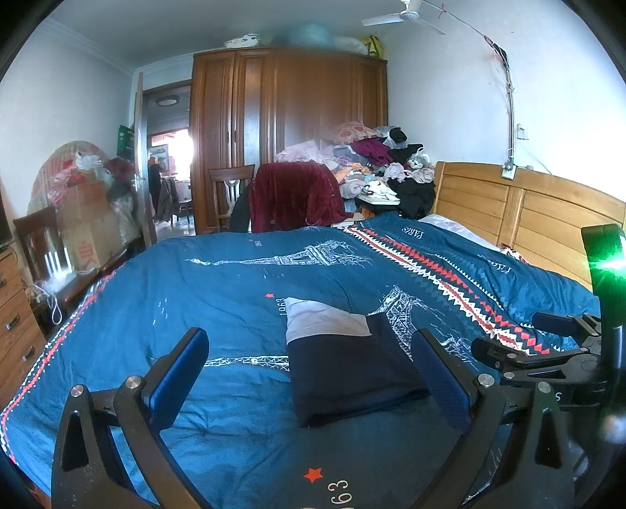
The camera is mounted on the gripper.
Operator: From the camera's point of view, which is nearer: point [441, 214] or point [351, 170]?
Robot: Point [441, 214]
Operator: Along the camera's optical axis, how much farther is point [221, 207] than point [345, 180]? Roughly is fine.
Robot: ~0.3m
Operator: Who is nearer to the camera, point [169, 383] or point [215, 406]?
Robot: Point [169, 383]
Operator: For this image, determine the depth of point [420, 320]. Roughly is fine.
Robot: ~0.6m
Operator: What distance separates point [351, 170] from point [420, 320]? Roughly is fine.
Robot: ~1.5m
Operator: distance between point [221, 207] and point [345, 180]? Roughly is fine.
Robot: ~1.1m
